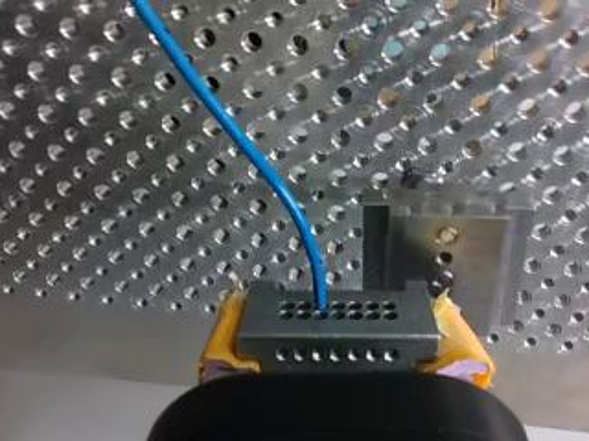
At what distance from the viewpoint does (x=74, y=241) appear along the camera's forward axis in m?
0.351

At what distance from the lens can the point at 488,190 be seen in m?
0.294

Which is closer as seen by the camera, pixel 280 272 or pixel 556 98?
pixel 556 98

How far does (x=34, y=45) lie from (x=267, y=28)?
12.0 centimetres

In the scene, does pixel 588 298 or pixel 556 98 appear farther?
pixel 588 298

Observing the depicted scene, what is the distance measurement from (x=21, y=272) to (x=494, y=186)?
29.8 cm

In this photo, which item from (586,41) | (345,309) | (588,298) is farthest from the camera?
(588,298)

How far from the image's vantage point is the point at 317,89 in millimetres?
281

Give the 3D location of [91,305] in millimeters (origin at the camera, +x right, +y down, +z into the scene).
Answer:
(-134, 57, 376)

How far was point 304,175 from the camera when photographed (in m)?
0.310

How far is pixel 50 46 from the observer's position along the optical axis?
29.0 centimetres

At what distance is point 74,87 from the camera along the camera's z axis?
11.79 inches

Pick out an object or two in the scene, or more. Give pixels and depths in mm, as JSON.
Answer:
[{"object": "single connector", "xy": [339, 322], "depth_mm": 118}]

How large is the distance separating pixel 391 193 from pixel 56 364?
0.275 metres

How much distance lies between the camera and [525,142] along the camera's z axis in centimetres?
27.9

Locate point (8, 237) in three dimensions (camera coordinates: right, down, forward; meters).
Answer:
(-0.177, 0.011, 0.357)

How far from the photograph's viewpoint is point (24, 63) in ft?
0.975
